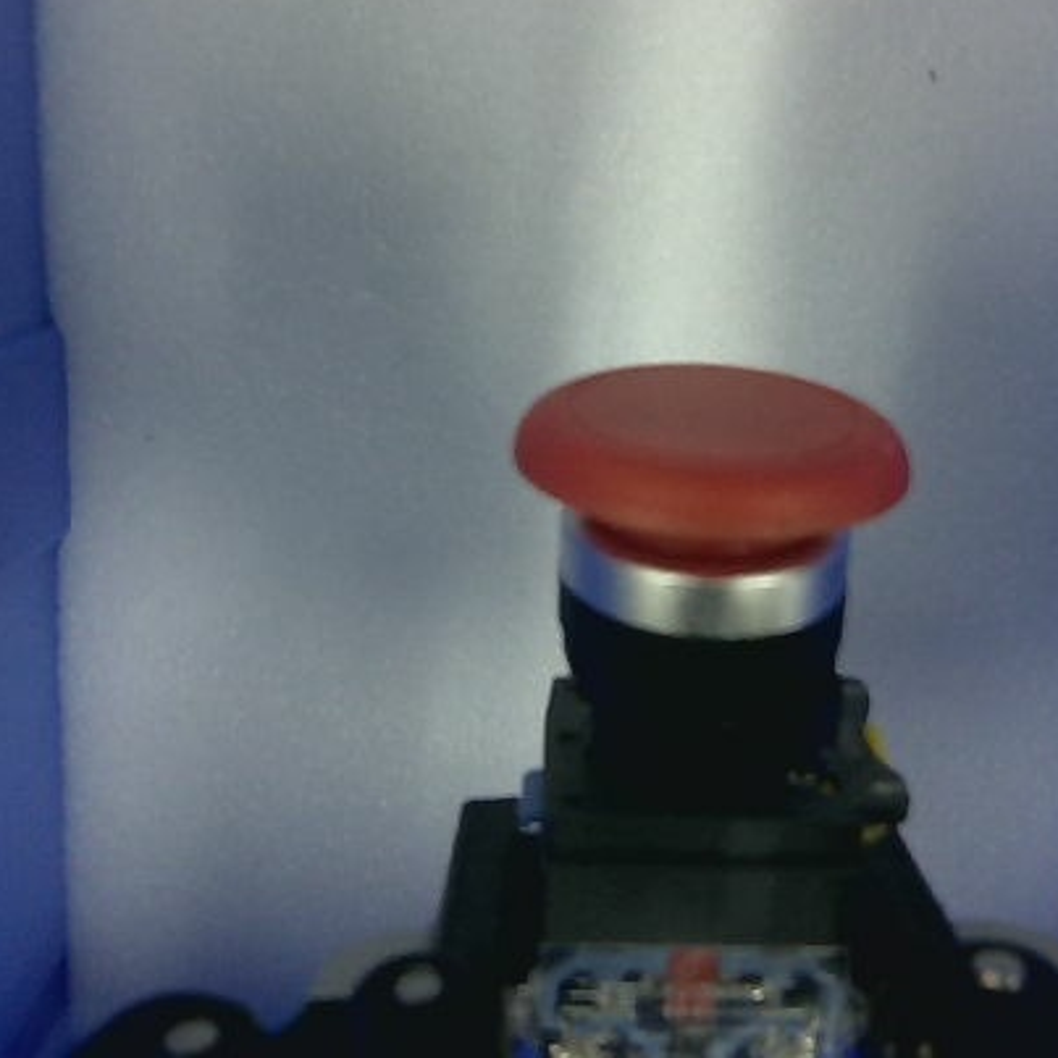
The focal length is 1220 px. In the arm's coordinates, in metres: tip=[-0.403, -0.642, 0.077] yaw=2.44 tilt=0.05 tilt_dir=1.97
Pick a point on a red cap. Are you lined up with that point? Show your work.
Red cap: at (728, 468)
Spot straight below the gripper: (670, 867)
Gap right in the picture ≈ 0.002 m
Gap up in the picture ≈ 0.058 m
Picture right, in the arm's axes = (cos(yaw), sin(yaw)) = (cos(2.44), sin(2.44)) = (-0.764, 0.645)
Picture up, in the arm's axes = (-sin(yaw), cos(yaw)) = (-0.645, -0.764)
Move = gap right · picture right + gap up · picture up = 0.002 · (-0.764, 0.645) + 0.058 · (-0.645, -0.764) = (-0.039, -0.043) m
Goal = tip + move = (-0.403, -0.642) + (-0.039, -0.043) = (-0.442, -0.685) m
Distance to move = √((-0.039)² + (-0.043)²) = 0.058 m
Lined up (within 0.02 m)? 0.058 ≥ 0.02, so no
